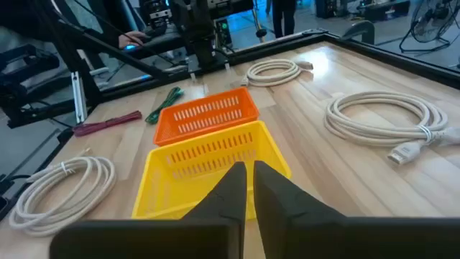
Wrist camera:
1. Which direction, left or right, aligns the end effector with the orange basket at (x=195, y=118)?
left
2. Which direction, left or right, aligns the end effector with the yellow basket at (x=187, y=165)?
left
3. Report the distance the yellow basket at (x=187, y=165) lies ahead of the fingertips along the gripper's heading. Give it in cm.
18.3
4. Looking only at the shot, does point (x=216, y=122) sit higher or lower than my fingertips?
higher
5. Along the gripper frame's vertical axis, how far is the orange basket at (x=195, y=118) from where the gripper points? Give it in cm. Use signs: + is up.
-6.9
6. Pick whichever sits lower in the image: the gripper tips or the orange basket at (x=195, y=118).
the gripper tips
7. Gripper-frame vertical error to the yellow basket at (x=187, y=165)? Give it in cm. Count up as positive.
-9.8
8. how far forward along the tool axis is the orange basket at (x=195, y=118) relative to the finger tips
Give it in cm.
30.3
